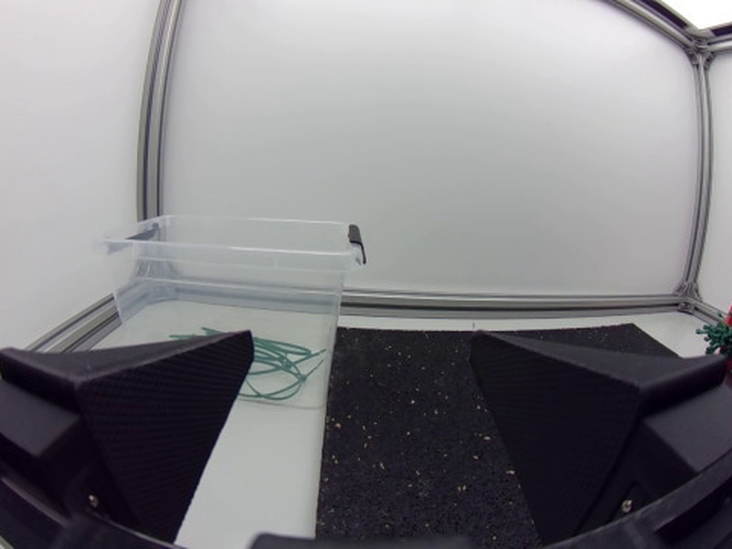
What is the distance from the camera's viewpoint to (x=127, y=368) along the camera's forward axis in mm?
50

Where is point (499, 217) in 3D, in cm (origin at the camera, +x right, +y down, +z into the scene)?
(25.8, -10.7, 62.5)

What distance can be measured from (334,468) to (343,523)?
5.9 centimetres

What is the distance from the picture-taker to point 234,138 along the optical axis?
1.838ft

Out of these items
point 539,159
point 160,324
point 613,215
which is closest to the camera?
point 160,324

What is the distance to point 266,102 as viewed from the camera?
1.789 feet

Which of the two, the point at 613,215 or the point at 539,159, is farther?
the point at 613,215

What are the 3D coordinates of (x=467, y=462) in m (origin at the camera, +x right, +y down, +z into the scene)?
(0.089, 0.168, 0.266)

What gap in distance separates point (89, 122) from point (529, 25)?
0.820m

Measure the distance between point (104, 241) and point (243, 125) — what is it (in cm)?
36.9

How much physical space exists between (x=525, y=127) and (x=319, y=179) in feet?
1.344

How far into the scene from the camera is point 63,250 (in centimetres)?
34.7

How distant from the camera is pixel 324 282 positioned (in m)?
0.295

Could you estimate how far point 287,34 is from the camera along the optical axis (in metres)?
0.507

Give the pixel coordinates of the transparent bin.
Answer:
[240,246]

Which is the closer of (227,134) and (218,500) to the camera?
(218,500)

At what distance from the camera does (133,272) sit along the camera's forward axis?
287 millimetres

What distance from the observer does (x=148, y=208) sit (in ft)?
1.777
